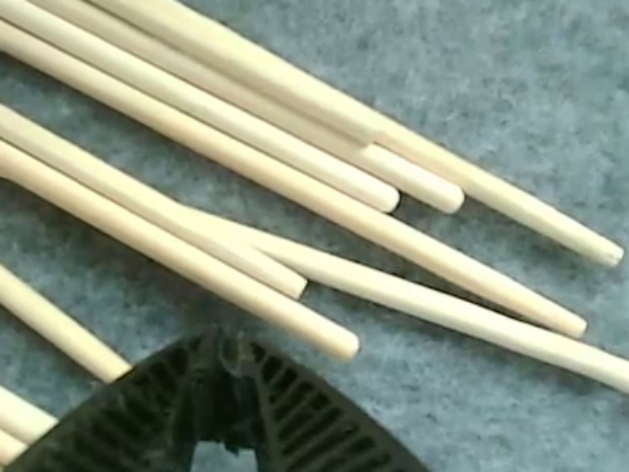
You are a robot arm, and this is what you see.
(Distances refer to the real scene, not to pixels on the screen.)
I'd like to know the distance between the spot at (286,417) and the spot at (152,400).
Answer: 0.8 inches
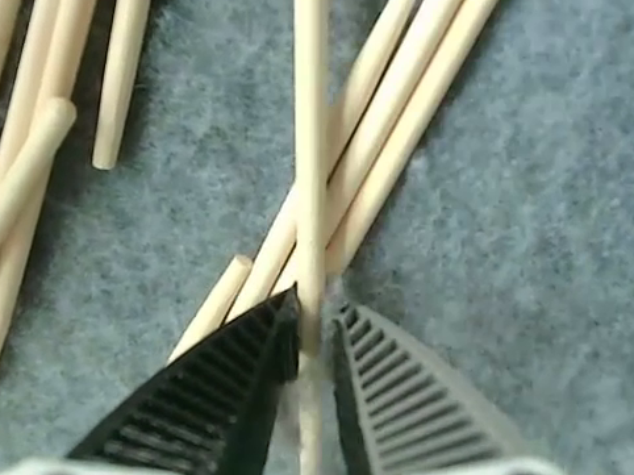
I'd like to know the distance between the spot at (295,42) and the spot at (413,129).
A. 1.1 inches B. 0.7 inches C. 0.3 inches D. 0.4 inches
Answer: A
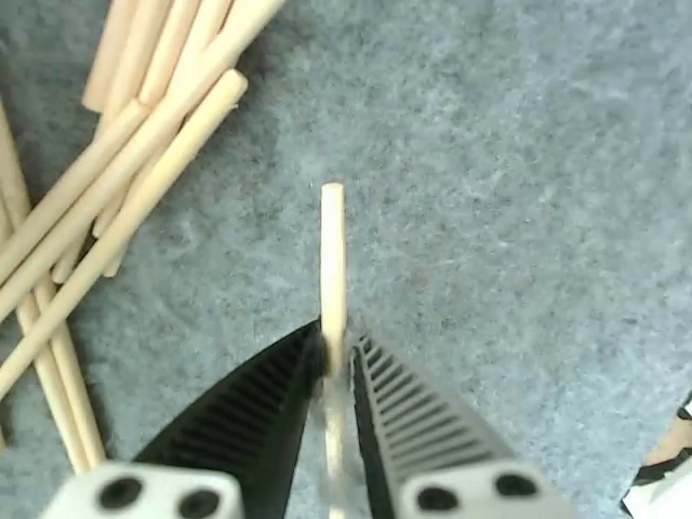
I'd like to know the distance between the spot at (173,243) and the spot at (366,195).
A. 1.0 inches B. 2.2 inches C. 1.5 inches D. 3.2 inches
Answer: B
